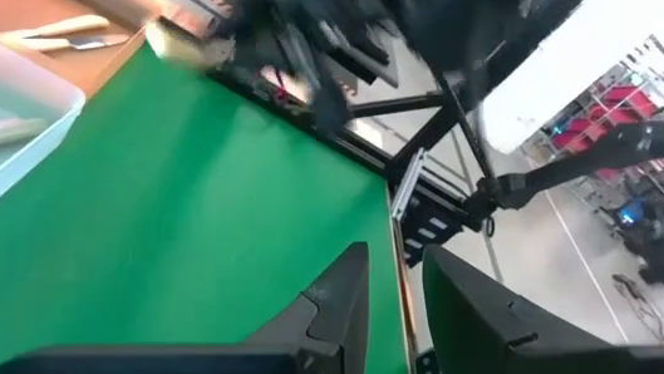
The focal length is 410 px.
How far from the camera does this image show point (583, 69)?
3.930 meters

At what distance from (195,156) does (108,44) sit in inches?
8.59

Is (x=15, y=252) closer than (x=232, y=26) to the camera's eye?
No

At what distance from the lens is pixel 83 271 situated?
39.3 centimetres

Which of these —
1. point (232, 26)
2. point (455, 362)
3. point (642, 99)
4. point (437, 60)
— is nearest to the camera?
point (455, 362)

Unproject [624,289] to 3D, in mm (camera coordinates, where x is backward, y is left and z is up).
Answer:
(-4106, -3134, -1097)

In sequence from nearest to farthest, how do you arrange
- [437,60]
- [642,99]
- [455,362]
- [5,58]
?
[455,362]
[437,60]
[5,58]
[642,99]

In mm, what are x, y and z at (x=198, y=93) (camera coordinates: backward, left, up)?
(-676, 214, 152)

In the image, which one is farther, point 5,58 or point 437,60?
point 5,58

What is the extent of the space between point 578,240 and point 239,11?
4.894 m

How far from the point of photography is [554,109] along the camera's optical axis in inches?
164.81

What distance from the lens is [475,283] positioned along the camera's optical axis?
3.12 inches

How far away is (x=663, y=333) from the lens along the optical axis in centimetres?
381.1

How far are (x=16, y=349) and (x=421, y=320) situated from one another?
488 mm

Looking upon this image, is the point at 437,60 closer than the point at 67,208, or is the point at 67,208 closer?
the point at 437,60

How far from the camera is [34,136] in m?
0.454

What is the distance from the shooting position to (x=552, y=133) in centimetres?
527.6

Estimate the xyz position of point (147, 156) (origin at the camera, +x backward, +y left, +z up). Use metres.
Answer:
(-0.527, 0.231, 0.039)

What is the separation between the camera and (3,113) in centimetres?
45.2

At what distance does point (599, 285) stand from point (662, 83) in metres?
2.573

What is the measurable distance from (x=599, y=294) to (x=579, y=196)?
1930 millimetres

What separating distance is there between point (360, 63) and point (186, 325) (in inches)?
33.97

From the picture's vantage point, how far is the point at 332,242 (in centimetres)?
61.9
